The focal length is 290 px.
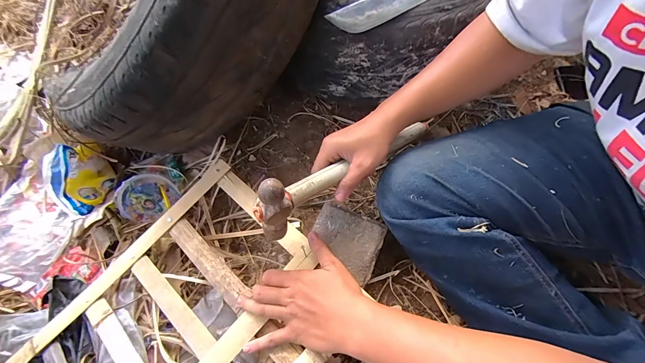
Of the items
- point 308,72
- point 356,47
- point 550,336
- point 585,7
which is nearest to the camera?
point 585,7

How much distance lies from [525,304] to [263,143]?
46.7 centimetres

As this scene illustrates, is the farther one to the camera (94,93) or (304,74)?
(304,74)

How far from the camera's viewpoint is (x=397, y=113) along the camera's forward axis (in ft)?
1.164

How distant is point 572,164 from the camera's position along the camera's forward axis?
1.127 feet

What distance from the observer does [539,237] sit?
0.345m

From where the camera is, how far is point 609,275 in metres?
0.420

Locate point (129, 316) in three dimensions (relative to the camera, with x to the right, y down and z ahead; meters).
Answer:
(-0.281, 0.197, 0.416)

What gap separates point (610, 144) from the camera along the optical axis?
10.92 inches

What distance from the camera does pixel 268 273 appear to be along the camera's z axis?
353mm

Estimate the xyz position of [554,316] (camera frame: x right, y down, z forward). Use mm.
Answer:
(267, 155, 329)

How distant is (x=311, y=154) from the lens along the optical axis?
0.535 metres

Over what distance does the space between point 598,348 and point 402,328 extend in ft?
0.781

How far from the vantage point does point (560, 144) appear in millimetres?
356

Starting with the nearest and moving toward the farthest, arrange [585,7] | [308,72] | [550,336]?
1. [585,7]
2. [550,336]
3. [308,72]

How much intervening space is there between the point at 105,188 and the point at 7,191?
15.4cm

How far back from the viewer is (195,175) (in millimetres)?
545

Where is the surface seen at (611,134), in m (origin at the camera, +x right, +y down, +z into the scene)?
(0.277, -0.045, 0.274)

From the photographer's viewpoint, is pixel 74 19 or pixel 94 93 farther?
pixel 74 19

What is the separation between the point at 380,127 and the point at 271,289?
23.6 centimetres

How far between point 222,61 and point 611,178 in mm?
474

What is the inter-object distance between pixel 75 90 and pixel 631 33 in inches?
23.44
